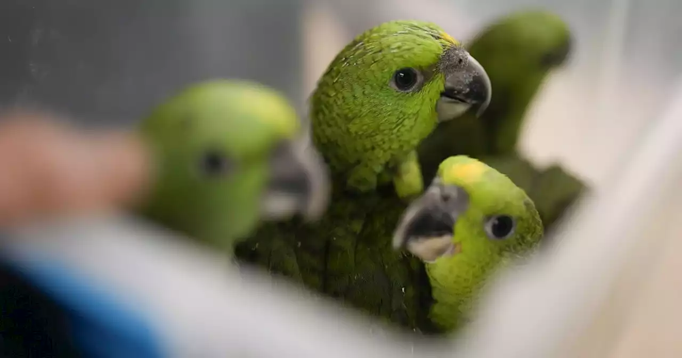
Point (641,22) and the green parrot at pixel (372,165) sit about 0.16m from each other.
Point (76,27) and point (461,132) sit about 0.18m from each other.
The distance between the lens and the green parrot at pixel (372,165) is 0.34m.
